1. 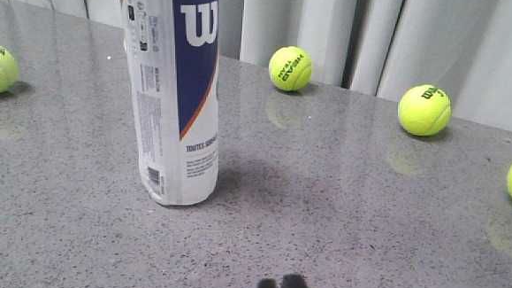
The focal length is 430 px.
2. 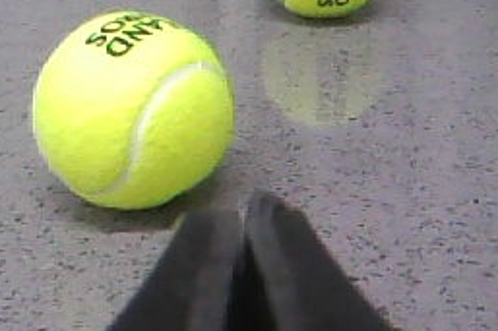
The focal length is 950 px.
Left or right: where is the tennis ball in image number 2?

left

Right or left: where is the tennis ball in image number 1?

right

